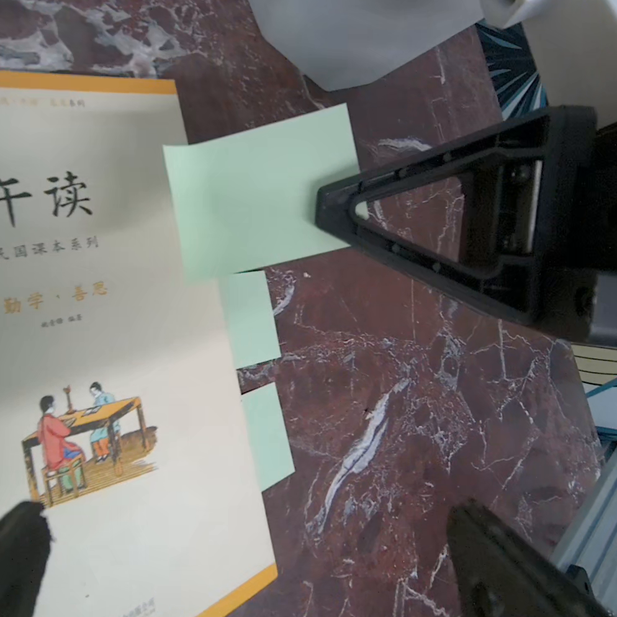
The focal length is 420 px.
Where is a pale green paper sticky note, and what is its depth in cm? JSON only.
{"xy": [246, 179], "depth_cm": 16.6}
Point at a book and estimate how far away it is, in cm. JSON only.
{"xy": [27, 352], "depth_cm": 18.6}
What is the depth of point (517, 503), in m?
0.37
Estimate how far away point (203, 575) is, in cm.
21.1
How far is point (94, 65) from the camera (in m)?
0.23
